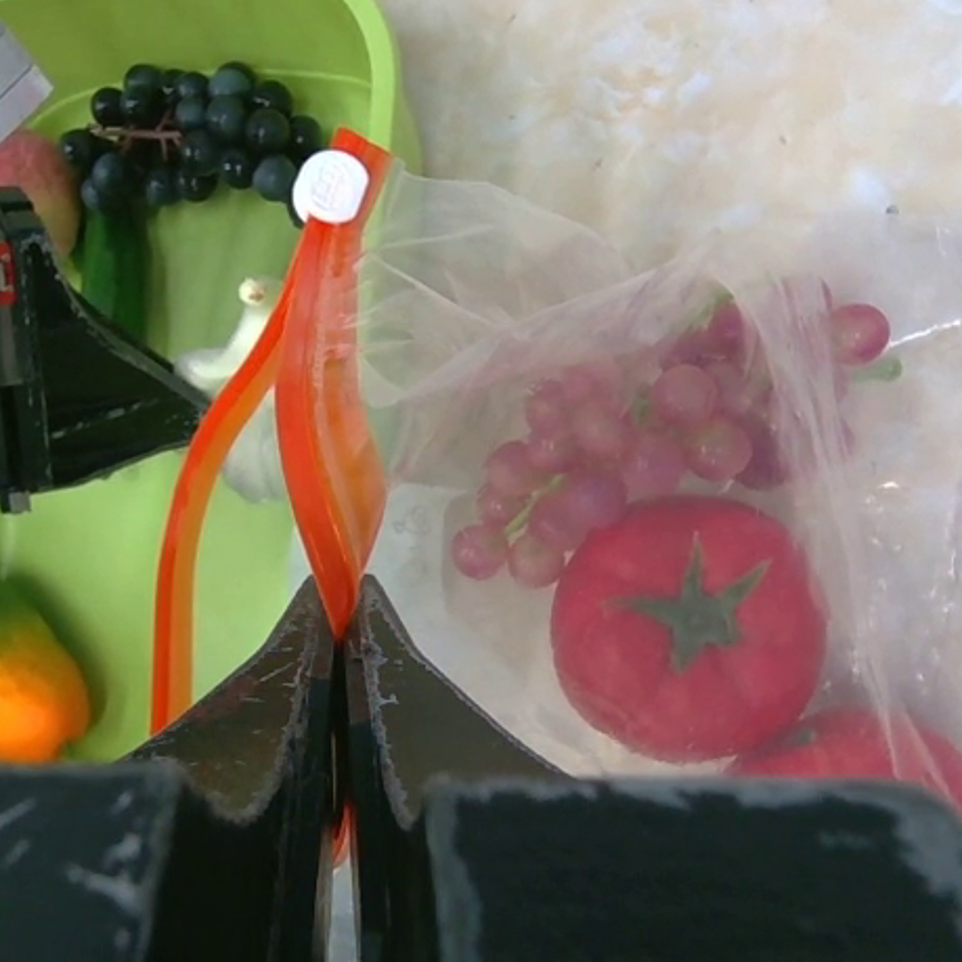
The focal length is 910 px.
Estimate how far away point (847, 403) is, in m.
0.296
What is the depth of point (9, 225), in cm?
28.3
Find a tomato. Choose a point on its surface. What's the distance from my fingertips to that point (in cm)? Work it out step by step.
Where the fingertips would meet: pixel (343, 591), depth ≈ 14.9 cm
Tomato: pixel (684, 600), depth ≈ 26.8 cm
Ahead = object depth - fingertip depth = 26.8 - 14.9 = 11.9 cm
Right of the fingertips ≈ 9.8 cm
Down from the fingertips ≈ 1.9 cm
Distance = √(ahead² + right² + down²) = √(11.9² + 9.8² + 1.9²) = 15.5 cm
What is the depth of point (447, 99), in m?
0.372
